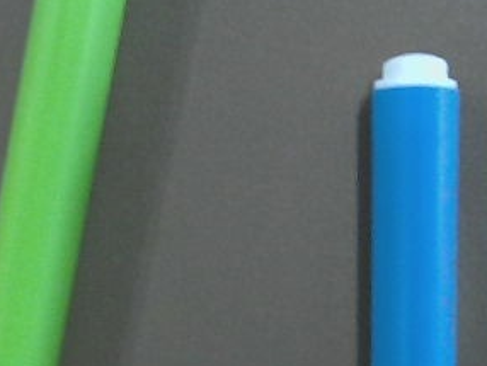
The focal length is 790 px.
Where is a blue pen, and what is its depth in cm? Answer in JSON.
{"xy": [416, 96], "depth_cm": 13.8}
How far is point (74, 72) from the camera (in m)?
0.136
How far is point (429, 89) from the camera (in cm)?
13.9
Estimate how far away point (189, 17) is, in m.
0.150
